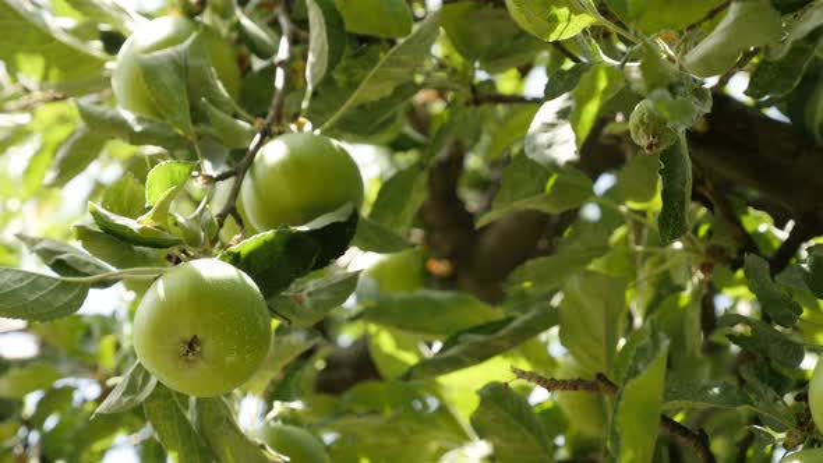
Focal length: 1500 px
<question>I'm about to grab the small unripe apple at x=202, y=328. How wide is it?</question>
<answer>Approx. 5.5 cm.</answer>
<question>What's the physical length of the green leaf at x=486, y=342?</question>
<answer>Approx. 8.2 cm.</answer>
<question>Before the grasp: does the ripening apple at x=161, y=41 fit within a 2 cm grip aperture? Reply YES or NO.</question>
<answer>NO.</answer>
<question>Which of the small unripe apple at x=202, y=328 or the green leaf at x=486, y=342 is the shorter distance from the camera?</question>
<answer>The small unripe apple.</answer>
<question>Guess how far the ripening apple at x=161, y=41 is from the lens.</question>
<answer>Approx. 74.2 cm.</answer>
